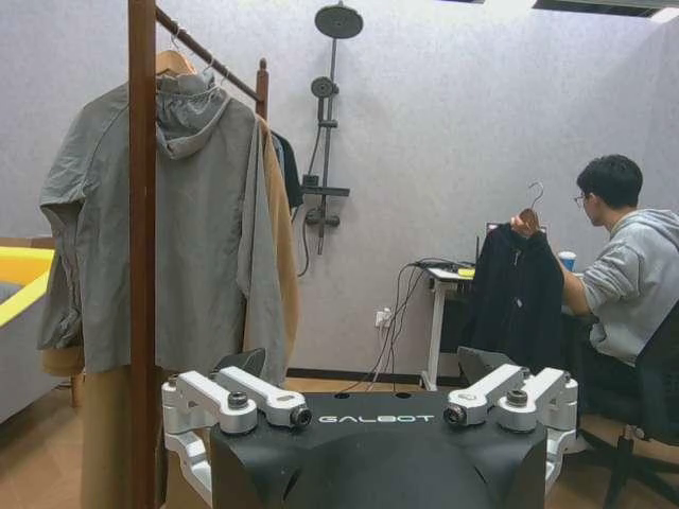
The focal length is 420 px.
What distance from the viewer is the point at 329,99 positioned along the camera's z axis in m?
2.254

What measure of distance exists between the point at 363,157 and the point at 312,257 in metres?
0.629

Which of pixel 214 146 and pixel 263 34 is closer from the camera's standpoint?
pixel 214 146

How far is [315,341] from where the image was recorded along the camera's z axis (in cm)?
245.4

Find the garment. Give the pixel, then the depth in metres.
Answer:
(516,297), 1.394 metres

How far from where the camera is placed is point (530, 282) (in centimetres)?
134.0

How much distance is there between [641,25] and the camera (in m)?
2.270

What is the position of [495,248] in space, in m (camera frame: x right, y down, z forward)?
(0.559, -0.042, 1.519)

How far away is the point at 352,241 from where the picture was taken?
2388 millimetres

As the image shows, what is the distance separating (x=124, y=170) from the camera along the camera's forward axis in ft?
3.015

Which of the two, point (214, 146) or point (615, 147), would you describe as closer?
point (214, 146)

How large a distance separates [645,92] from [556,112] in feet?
1.671

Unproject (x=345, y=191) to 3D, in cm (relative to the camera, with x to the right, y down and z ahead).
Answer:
(1.7, -37.0, 225.1)

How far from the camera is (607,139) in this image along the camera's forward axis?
2349 millimetres

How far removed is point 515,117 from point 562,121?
0.274 metres

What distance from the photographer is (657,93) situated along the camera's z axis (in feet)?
7.526

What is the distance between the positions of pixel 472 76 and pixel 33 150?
8.111ft

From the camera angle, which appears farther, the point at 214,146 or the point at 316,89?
the point at 316,89
